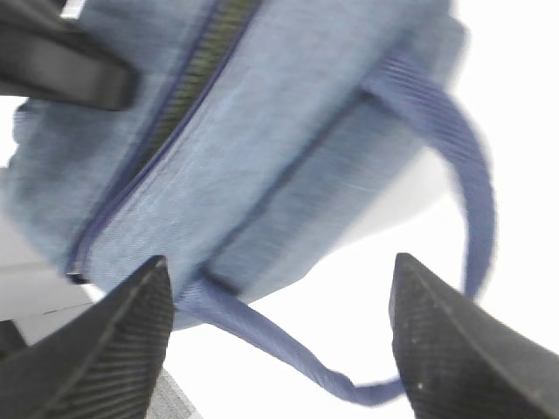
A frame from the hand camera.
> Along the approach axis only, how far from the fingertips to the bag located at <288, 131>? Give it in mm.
50mm.
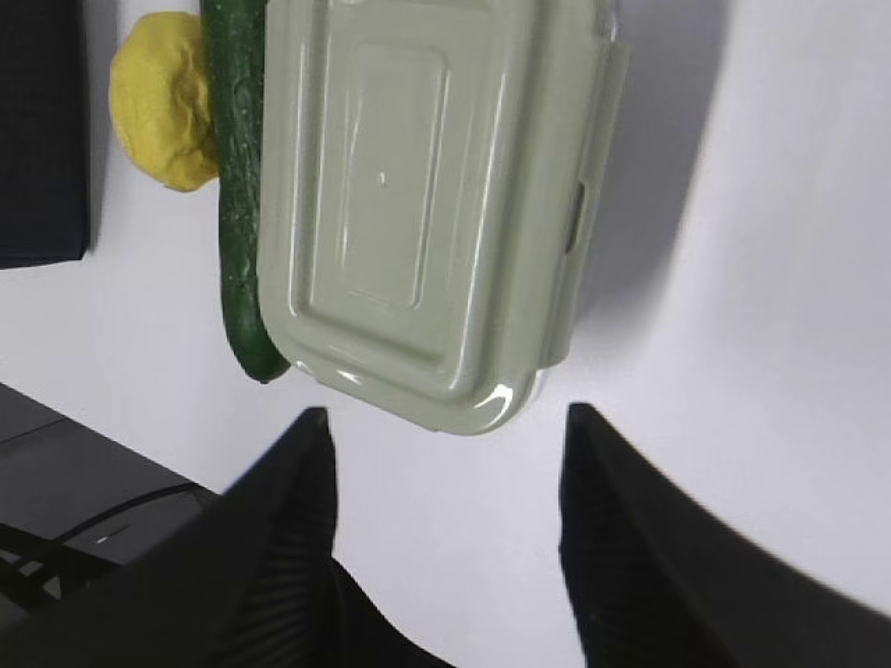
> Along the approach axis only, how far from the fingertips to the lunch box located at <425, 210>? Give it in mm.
77mm.
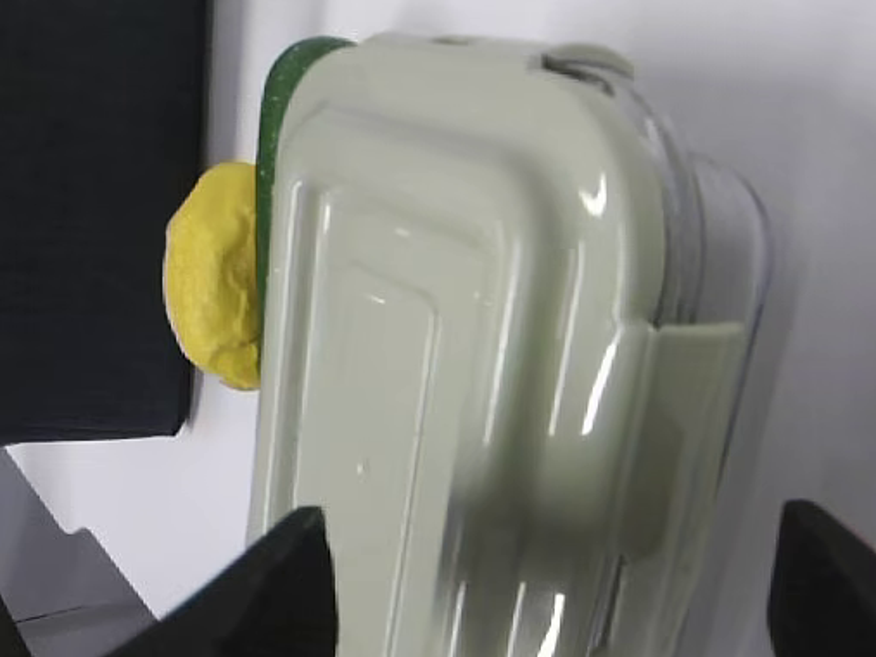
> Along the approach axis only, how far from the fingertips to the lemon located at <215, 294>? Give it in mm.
131mm.
